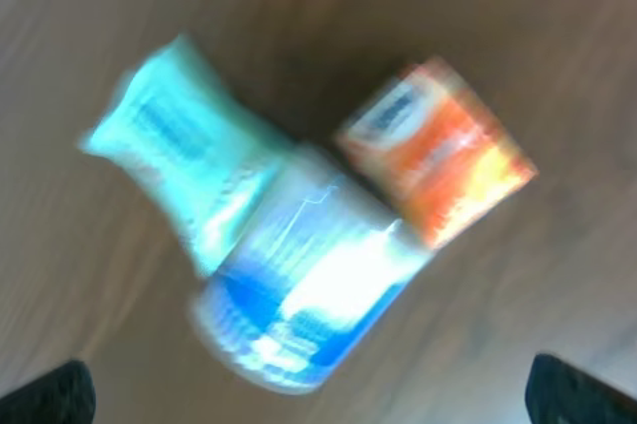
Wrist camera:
Input: A person stands across from the camera looking straight at it. To that person, is the pale green pack at 192,145 on the right or left side of the orange packet at 426,141?
Output: right
Input: In a mirror-image copy of this photo, is the pale green pack at 192,145 to the right or left of the orange packet at 426,141?
Output: right
